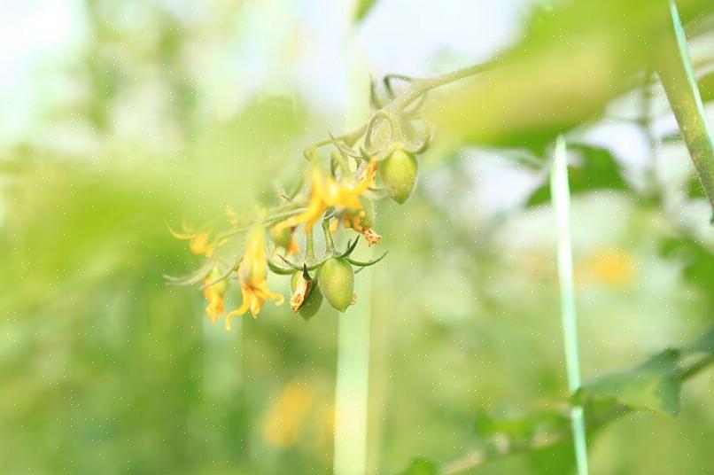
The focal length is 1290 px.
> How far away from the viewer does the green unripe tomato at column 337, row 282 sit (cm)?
about 32.5 centimetres
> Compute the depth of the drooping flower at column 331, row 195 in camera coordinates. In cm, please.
about 29.6 centimetres
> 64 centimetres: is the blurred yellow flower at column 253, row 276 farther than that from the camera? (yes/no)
no
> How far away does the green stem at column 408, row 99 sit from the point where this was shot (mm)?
about 325 millimetres
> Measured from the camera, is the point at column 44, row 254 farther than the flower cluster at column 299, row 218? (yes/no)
no
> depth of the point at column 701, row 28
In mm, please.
about 309 millimetres
